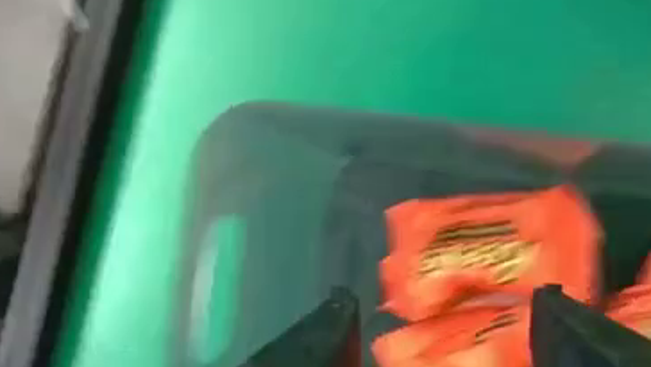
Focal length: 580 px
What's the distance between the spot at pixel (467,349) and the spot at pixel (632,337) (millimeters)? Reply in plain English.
Somewhere around 107 mm.
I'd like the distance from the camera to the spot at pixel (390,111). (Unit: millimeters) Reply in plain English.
I'd say 260 mm.
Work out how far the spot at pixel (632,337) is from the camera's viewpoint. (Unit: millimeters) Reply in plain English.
Depth: 78 mm.
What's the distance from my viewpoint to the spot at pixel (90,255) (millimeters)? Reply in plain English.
Close to 343 mm.
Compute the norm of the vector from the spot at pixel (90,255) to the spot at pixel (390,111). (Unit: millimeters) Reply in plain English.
approx 196 mm
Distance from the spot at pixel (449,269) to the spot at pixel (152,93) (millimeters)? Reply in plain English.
The distance is about 206 mm.
